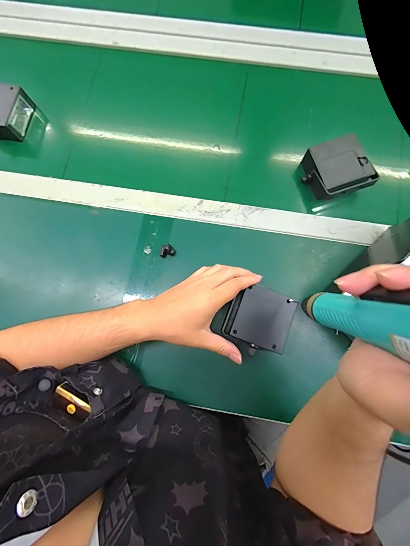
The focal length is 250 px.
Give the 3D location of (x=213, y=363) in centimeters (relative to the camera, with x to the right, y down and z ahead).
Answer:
(1.4, 14.7, 40.1)

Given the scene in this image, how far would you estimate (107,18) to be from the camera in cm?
50.9

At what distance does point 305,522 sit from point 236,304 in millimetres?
238

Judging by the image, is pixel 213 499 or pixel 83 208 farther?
pixel 83 208

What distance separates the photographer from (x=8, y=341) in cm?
32.0

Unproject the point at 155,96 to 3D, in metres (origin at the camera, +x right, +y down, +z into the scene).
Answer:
(-0.129, -0.465, 0.649)

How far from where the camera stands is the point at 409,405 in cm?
11.4

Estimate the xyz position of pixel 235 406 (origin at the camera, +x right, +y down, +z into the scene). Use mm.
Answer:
(48, 206, 380)

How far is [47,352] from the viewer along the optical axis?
12.39 inches

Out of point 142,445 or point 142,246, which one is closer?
point 142,445

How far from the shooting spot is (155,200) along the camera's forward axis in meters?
0.436

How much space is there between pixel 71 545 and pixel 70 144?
52.31 inches

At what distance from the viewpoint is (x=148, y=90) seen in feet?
2.068

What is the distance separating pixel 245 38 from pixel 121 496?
2.360ft

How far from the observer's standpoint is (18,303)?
0.431 metres

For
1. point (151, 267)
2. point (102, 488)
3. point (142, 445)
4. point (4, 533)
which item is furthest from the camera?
point (151, 267)

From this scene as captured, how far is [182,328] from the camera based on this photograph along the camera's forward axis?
12.79 inches

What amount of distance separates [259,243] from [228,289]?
131 millimetres

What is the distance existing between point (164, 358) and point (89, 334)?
0.128 m

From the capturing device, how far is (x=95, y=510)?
0.639 ft

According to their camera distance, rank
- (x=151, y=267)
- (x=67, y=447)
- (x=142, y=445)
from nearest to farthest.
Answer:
(x=67, y=447) → (x=142, y=445) → (x=151, y=267)

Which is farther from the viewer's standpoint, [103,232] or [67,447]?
[103,232]

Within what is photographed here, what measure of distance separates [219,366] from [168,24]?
0.665 meters
